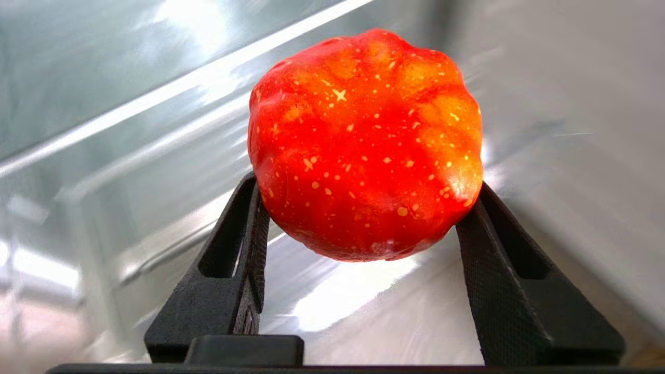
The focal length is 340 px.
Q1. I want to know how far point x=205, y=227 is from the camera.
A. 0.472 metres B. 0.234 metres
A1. A

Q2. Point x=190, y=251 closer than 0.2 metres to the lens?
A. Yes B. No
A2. B

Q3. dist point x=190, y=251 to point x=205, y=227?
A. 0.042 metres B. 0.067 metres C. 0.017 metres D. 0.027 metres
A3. A

